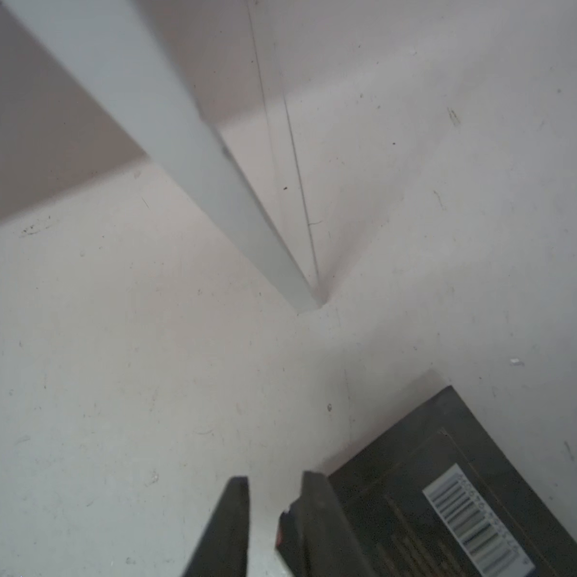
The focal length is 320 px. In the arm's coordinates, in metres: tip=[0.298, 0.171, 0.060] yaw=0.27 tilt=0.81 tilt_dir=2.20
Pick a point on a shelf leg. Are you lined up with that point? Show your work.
Shelf leg: pixel (220, 175)
Going straight down, the gripper lands at: (251, 483)
Error right in the image ≈ 0.013 m, ignoring height (the point only appears left of the landing spot because of the viewpoint)
Error up in the image ≈ 0.060 m
Image right, in the arm's axes = (cos(yaw), sin(yaw)) = (cos(0.27), sin(0.27)) = (0.964, 0.267)
Image up, in the arm's axes = (-sin(yaw), cos(yaw)) = (-0.267, 0.964)
Move = error right * image right + error up * image up = 0.013 * (0.964, 0.267) + 0.060 * (-0.267, 0.964) = (-0.003, 0.061) m
Goal = tip + move = (0.298, 0.171) + (-0.003, 0.061) = (0.295, 0.232) m
Length of the move = sqrt((-0.003)^2 + 0.061^2) = 0.061 m
Lined up (within 0.02 m)? 0.061 >= 0.02, so no
